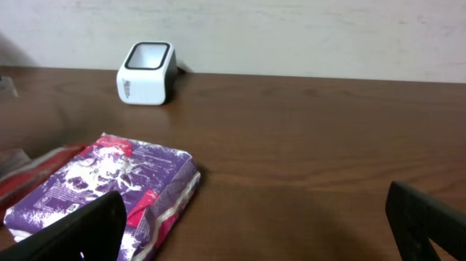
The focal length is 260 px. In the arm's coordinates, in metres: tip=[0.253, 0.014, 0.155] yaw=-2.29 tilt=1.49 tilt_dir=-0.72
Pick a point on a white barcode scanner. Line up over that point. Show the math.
White barcode scanner: at (147, 72)
Going straight down, the gripper lands: below the image
Offset right in the image ≈ -0.181 m
Offset up in the image ≈ 0.372 m
Image right, in the arm's axes = (cos(yaw), sin(yaw)) = (cos(-2.29), sin(-2.29)) = (-0.659, -0.752)
Image up, in the arm's axes = (-sin(yaw), cos(yaw)) = (0.752, -0.659)
Move = offset right × image right + offset up × image up = -0.181 × (-0.659, -0.752) + 0.372 × (0.752, -0.659) = (0.399, -0.109) m
Target = tip + move = (0.253, 0.014) + (0.399, -0.109) = (0.652, -0.095) m
Length of the move = √(0.399² + (-0.109)²) = 0.414 m
Lined up before moving (within 0.02 m)? 0.414 ≥ 0.02, so no
